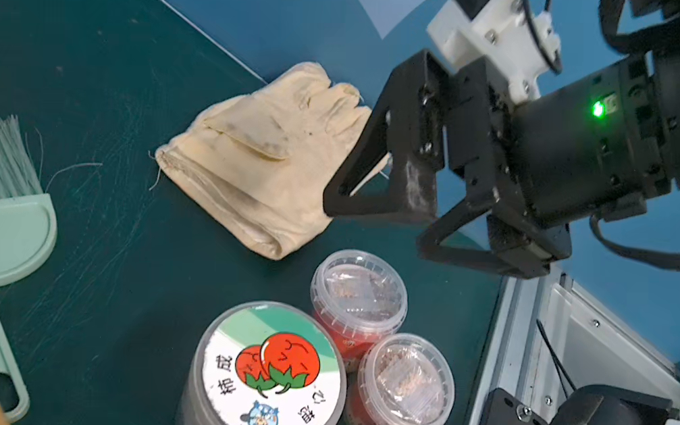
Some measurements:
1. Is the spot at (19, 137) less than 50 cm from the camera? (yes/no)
yes
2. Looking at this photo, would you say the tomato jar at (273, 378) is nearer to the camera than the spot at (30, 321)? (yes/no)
yes
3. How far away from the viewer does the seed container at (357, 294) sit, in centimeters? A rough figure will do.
The camera is 31 cm from the seed container at (357, 294).
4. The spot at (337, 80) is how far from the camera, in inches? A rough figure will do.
About 21 in from the camera.
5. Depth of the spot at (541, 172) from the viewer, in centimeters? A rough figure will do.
About 21 cm.
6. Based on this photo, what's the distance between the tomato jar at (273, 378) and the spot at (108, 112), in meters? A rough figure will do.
Roughly 0.27 m.
